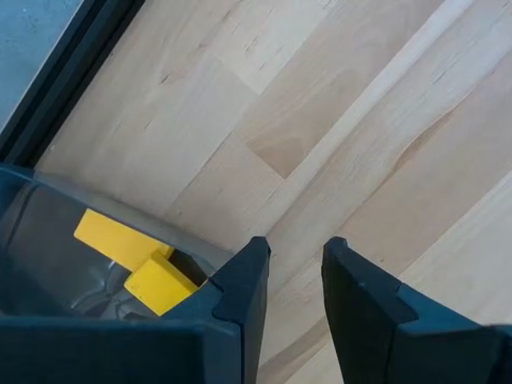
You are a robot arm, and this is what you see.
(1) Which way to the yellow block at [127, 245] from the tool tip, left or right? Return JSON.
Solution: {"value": "left"}
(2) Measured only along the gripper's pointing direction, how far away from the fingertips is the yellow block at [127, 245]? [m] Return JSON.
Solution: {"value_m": 0.099}
